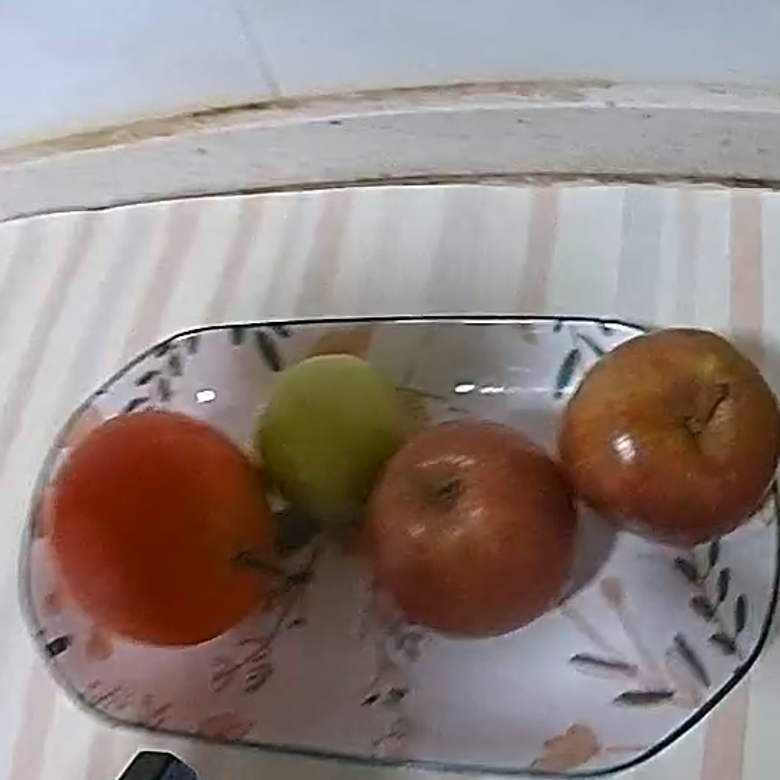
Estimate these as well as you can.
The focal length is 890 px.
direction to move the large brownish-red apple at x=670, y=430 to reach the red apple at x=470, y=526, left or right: left
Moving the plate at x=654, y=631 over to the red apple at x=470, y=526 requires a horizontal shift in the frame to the left.
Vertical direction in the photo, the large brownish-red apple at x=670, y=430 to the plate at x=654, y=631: down.
